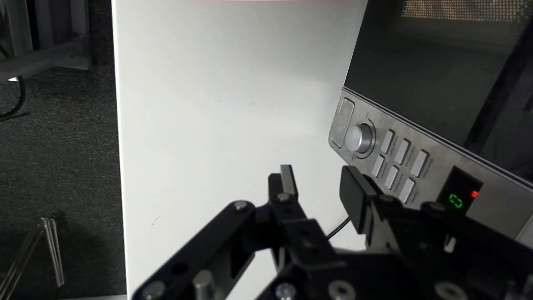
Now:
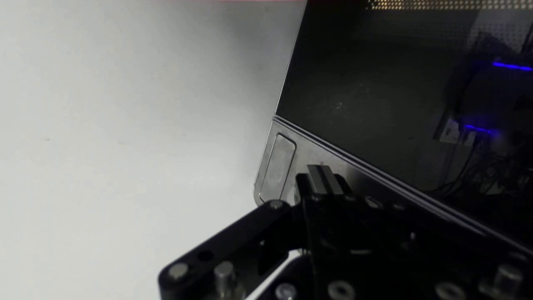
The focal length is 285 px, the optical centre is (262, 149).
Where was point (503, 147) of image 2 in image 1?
[449, 94]
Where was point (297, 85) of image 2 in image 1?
[358, 65]
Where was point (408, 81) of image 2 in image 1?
[414, 61]
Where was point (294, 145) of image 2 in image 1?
[353, 104]
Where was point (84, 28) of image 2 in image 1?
[239, 42]
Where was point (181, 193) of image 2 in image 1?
[283, 135]
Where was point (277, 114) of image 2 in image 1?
[345, 85]
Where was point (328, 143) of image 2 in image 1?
[372, 101]
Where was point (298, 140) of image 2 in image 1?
[358, 101]
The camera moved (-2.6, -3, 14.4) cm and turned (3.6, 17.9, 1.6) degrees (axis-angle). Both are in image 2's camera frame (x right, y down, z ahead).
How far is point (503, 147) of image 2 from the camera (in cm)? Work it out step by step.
In image 1: (449, 94)
Lens distortion: small
Without the rotation = (449, 94) rotated by (-3.6, -17.9, -1.6) degrees = (338, 115)
Shift in x = 338 - 503 = -165 px
Pixels from centre = 338 - 262 = 76 px
Depth = (focal length × move right - pixels from centre × move ahead) / shift = (285 × (-2.6) - 76 × 14.4) / (-165) = (-741 - 1094.4) / (-165) = -1835.4 / (-165) = 11.1 cm
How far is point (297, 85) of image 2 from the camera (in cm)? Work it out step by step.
In image 1: (358, 65)
Lens distortion: small
Without the rotation = (358, 65) rotated by (-3.6, -17.9, -1.6) degrees = (263, 87)
Shift in x = 263 - 297 = -34 px
Pixels from centre = 263 - 262 = 1 px
Depth = (focal length × move right - pixels from centre × move ahead) / shift = (285 × (-2.6) - 1 × 14.4) / (-34) = (-741 - 14.4) / (-34) = -755.4 / (-34) = 22.2 cm
